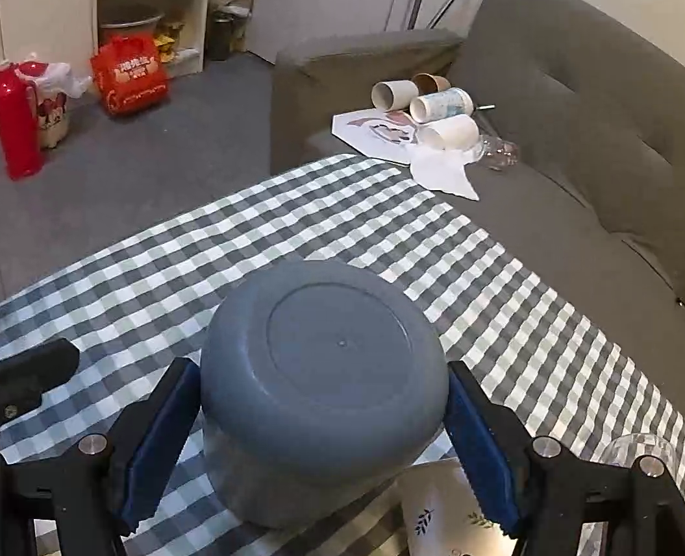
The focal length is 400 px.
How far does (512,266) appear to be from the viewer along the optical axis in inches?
11.82

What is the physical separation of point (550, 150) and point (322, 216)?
0.83m

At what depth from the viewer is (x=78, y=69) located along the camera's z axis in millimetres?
1055

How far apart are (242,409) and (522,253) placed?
2.228ft

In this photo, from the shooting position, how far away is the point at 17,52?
2.704ft

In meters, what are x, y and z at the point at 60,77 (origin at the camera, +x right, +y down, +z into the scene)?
(-0.845, -0.600, 0.873)

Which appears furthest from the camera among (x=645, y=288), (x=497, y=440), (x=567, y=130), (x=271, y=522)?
(x=567, y=130)

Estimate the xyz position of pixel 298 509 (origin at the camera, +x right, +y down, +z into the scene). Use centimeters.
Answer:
(-1.3, 7.3, 11.0)

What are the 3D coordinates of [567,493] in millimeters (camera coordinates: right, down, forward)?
(43, 41, 59)

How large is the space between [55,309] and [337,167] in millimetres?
243

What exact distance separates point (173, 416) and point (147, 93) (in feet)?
4.67

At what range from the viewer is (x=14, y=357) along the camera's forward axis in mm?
98

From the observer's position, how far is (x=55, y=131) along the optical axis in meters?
0.97

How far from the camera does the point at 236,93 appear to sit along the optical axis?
4.718 feet

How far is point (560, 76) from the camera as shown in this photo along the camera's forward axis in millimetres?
786

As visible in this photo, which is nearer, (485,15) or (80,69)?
(485,15)

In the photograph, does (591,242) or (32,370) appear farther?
(591,242)

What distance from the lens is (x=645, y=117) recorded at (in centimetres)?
67.9

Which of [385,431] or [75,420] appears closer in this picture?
[385,431]

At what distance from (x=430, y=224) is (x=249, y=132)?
3.696 feet

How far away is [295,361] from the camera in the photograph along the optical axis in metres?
0.09

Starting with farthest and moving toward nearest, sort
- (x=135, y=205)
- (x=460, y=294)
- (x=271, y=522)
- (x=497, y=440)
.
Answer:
(x=135, y=205) > (x=460, y=294) > (x=271, y=522) > (x=497, y=440)

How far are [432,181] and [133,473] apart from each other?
731 millimetres
